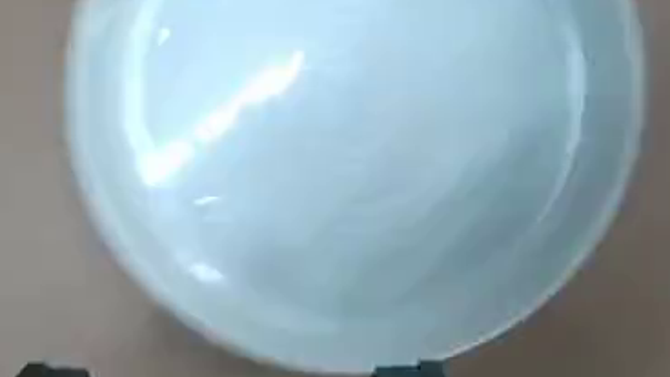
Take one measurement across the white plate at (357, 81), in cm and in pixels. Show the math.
Real size ~ 19.3 cm
Opposite edges: (66, 89), (645, 89)
Apparent size = 645 - 66 = 579 px
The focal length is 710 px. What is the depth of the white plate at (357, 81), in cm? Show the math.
Depth = focal length * real size / apparent size = 710 * 19.3 / 579 = 23.7 cm
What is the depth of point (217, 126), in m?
0.251
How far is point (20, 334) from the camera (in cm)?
25.9
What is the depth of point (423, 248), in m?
0.249
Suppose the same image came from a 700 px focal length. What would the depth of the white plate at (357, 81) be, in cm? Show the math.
Depth = focal length * real size / apparent size = 700 * 19.3 / 579 = 23.3 cm
